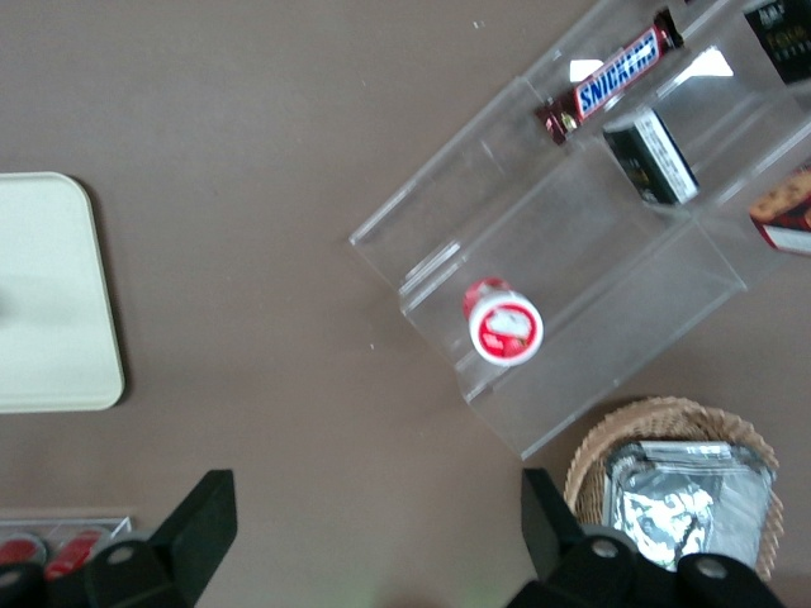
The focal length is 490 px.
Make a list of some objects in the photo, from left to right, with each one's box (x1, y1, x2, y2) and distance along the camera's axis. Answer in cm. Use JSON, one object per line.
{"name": "white plastic tray", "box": [0, 172, 124, 413], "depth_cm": 55.5}
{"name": "clear plastic tray", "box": [0, 517, 133, 561], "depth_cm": 60.4}
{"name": "white red round container", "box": [463, 277, 544, 366], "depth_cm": 37.2}
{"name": "Snickers candy bar", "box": [535, 9, 683, 144], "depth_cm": 45.7}
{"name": "woven wicker basket", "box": [564, 398, 783, 580], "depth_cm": 51.6}
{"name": "silver foil packet", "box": [603, 441, 774, 571], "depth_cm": 53.9}
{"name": "black small box", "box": [603, 109, 698, 205], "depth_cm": 36.7}

